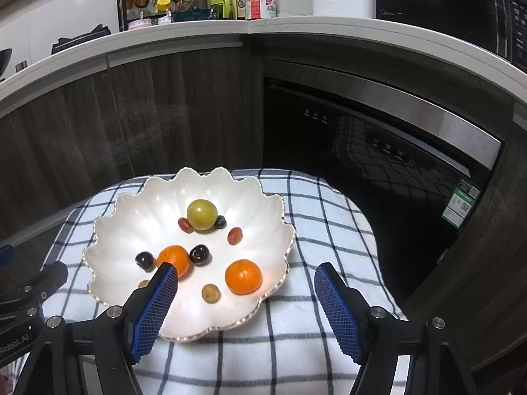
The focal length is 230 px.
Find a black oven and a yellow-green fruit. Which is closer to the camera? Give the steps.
Black oven: pixel (374, 153), depth ≈ 39.9 cm
Yellow-green fruit: pixel (201, 214), depth ≈ 33.8 cm
Depths: 33.8 < 39.9
Answer: yellow-green fruit
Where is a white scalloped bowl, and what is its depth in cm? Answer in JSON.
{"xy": [123, 228], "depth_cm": 32.9}
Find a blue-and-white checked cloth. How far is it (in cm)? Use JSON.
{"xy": [262, 374], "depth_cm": 19.9}
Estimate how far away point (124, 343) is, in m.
0.061
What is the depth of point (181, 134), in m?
0.591
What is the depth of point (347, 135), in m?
0.438
